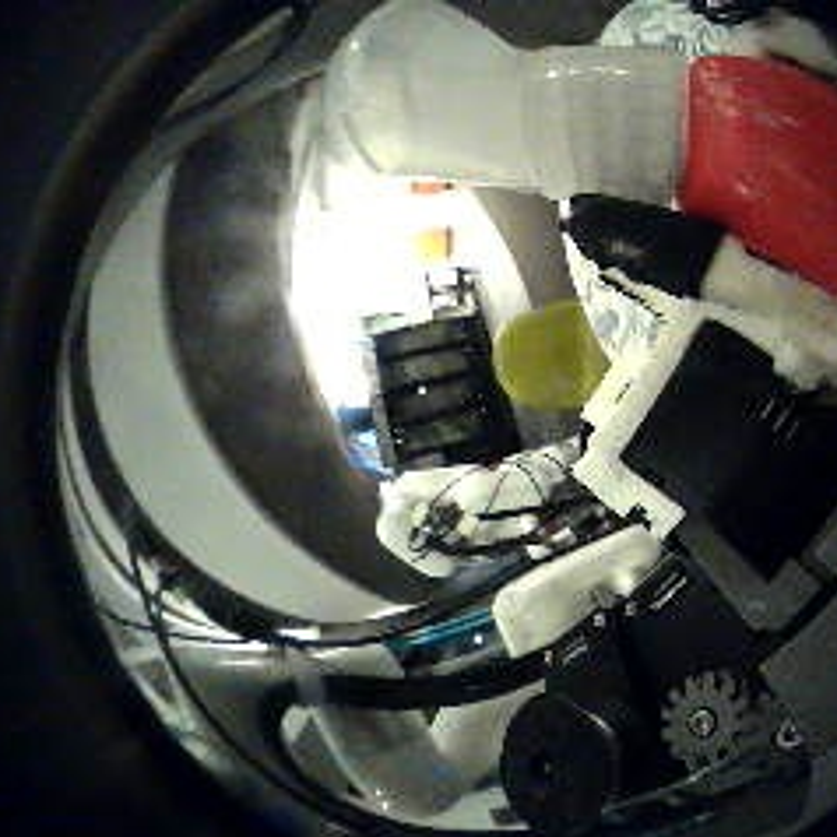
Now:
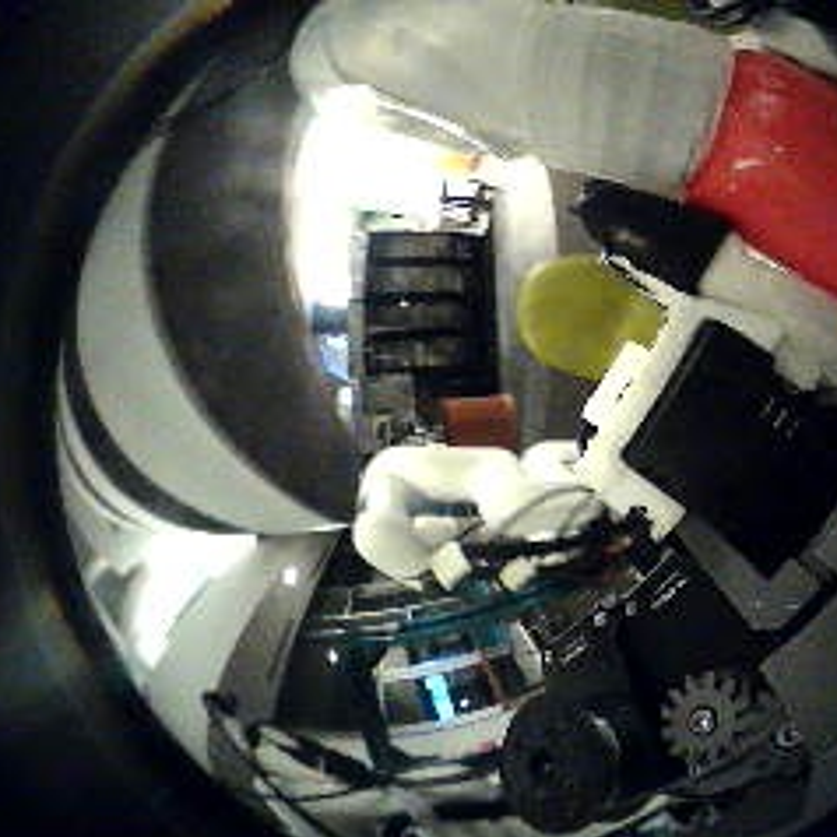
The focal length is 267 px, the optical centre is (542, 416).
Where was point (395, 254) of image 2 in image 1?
[401, 350]
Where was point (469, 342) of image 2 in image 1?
[486, 414]
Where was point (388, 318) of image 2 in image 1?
[408, 406]
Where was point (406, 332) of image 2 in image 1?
[426, 416]
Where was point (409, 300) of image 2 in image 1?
[424, 387]
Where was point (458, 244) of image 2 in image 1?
[454, 328]
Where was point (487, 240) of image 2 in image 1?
[478, 320]
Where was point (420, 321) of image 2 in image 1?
[436, 404]
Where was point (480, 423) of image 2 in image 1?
hidden
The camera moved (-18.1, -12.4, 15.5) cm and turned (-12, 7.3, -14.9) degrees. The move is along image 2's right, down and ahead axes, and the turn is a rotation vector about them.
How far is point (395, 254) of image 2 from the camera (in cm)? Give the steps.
Same point in image 1: (401, 350)
Lens distortion: too large to triangulate
Depth by eye ≈ 285.0 cm
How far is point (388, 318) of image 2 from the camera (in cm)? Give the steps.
Same point in image 1: (408, 406)
Lens distortion: too large to triangulate
Depth by eye ≈ 307.2 cm
